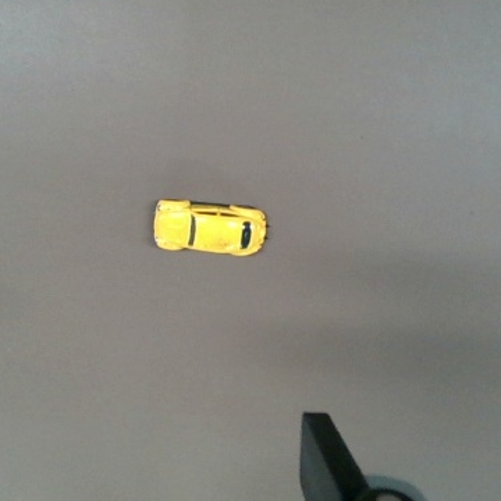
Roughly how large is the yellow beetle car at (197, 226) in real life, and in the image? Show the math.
Actual size ~ 10.4 cm
Edges: (155, 223), (266, 232)
Apparent size = sqrt((266 - 155)**2 + (232 - 223)**2) = 111 px
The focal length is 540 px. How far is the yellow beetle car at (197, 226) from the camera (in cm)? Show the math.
Distance from the camera = focal length * actual size / apparent size = 540 * 10.4 / 111 = 50.6 cm
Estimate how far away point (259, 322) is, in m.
0.545
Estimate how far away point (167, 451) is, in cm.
58.0
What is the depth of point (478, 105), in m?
0.490
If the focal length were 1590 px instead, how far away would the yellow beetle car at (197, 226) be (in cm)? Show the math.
Distance from the camera = focal length * actual size / apparent size = 1590 * 10.4 / 111 = 149.0 cm
